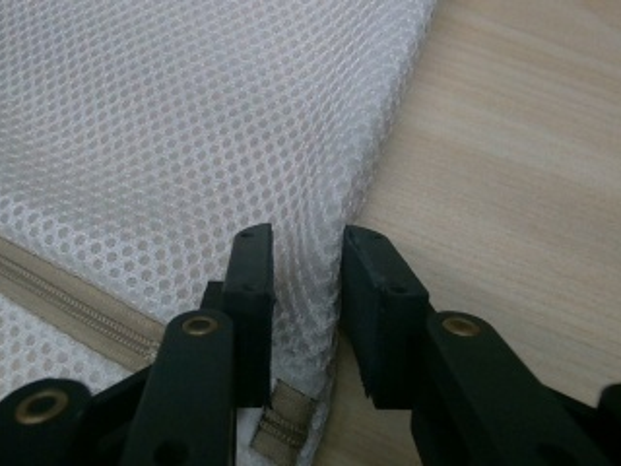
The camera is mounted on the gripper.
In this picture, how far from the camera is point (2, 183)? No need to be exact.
4 inches or so.
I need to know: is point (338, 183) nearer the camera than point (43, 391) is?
no
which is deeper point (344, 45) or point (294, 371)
That's point (344, 45).
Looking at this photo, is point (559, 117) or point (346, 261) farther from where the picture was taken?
Point (559, 117) is deeper.
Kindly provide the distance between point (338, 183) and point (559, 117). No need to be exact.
~3 inches
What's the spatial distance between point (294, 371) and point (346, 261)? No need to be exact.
I'd say 1 inch.
